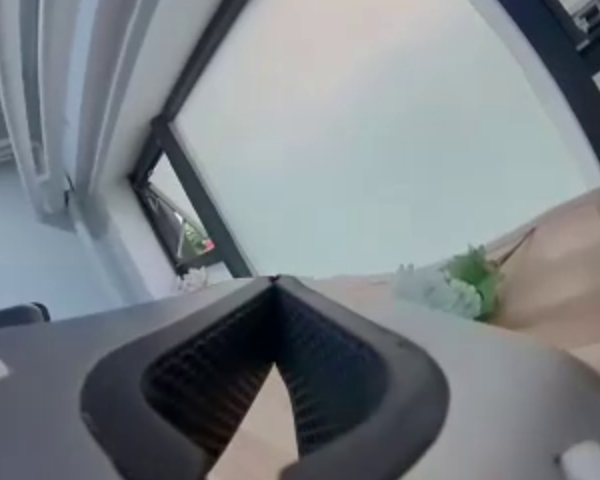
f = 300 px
1. How far from the camera would you say pixel 113,127 is?
4.7 ft
2. is pixel 511,193 more distant from the lens than pixel 113,169
(yes/no)
no
3. Is pixel 71,295 less than 21 ft away from where the picture was taken? (yes/no)
yes
4. Seen from the camera, which is farther off, pixel 33,97 or pixel 301,205?
pixel 33,97
5. Could you work out the distance between pixel 33,97 and pixel 301,205?
10.5 ft
6. How far off is pixel 477,87 from whoever took this picture?
2.2 ft
